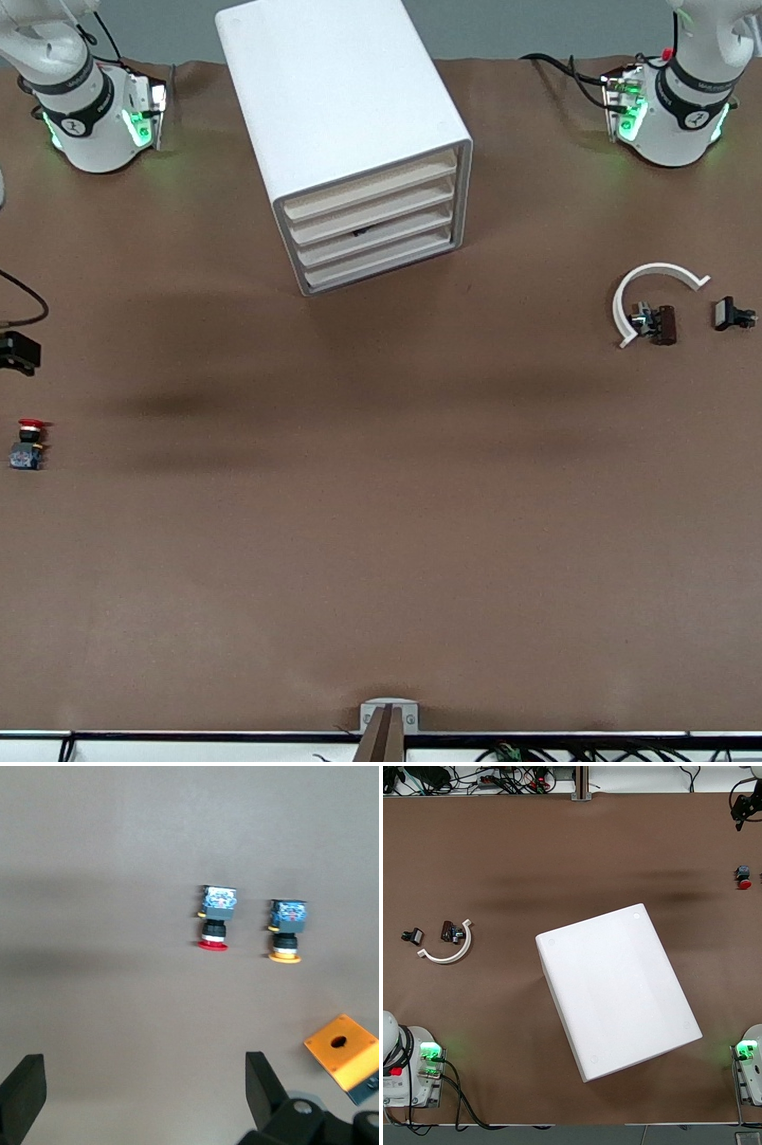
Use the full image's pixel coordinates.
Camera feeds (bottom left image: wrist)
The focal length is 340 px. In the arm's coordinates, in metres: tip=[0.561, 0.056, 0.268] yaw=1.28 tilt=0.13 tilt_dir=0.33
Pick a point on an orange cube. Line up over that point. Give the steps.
Orange cube: pixel (348, 1049)
Where the gripper would land: (140, 935)
Offset right in the picture ≈ 0.258 m
Offset up in the picture ≈ -0.144 m
Picture right, in the arm's axes = (cos(yaw), sin(yaw)) = (cos(1.28), sin(1.28)) = (0.287, 0.958)
Picture up, in the arm's axes = (-sin(yaw), cos(yaw)) = (-0.958, 0.287)
Move = offset right × picture right + offset up × picture up = 0.258 × (0.287, 0.958) + (-0.144) × (-0.958, 0.287) = (0.212, 0.206) m
Target = tip + move = (0.561, 0.056) + (0.212, 0.206) = (0.773, 0.262) m
Distance to move = √(0.212² + 0.206²) = 0.296 m
Lined up to begin with (within 0.02 m)? 0.296 ≥ 0.02, so no
